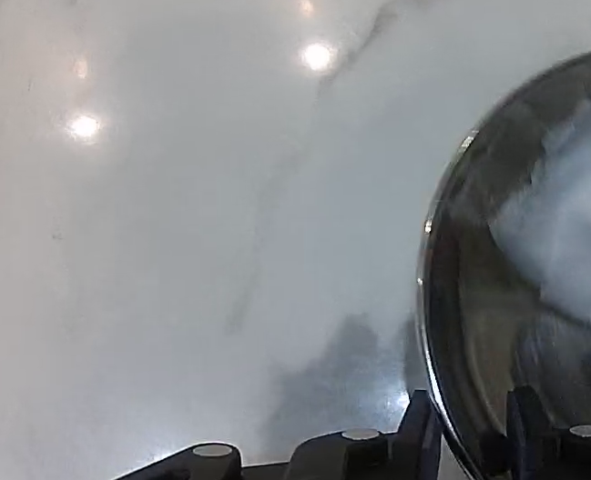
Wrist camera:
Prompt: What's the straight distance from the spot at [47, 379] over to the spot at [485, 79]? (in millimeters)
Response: 176 mm.

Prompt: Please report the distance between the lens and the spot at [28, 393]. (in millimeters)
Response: 208 mm.

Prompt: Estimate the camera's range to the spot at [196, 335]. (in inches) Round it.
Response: 8 in.

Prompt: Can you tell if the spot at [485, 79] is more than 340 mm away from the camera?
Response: Nope.

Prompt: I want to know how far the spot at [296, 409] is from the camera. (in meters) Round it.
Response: 0.19 m.

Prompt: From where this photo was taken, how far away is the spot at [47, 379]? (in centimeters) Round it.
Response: 21 cm.

